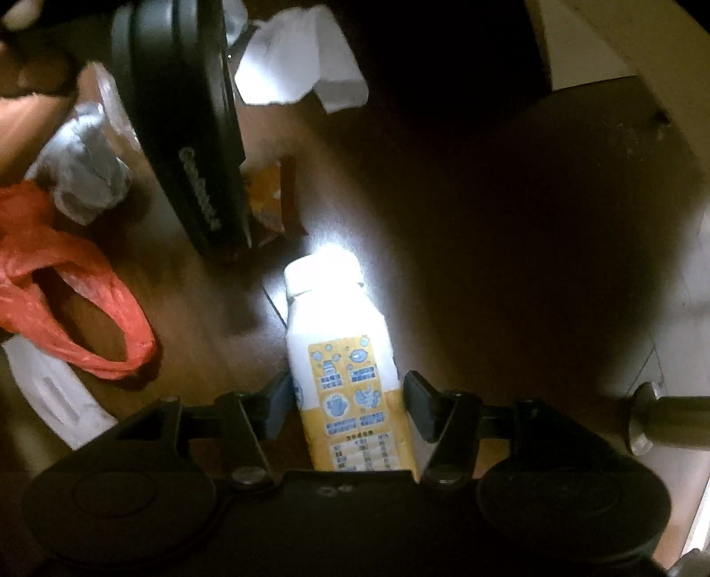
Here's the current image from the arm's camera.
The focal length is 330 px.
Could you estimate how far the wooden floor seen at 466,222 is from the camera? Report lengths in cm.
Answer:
23.9 cm
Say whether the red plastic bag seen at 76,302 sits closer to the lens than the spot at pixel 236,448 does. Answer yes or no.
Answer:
No
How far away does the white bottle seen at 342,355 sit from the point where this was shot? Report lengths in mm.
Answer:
123 mm
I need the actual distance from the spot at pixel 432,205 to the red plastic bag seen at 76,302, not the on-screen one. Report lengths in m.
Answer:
0.278 m
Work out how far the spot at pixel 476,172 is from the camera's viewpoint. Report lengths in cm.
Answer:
24.7 cm
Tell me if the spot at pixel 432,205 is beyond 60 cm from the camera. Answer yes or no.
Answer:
No
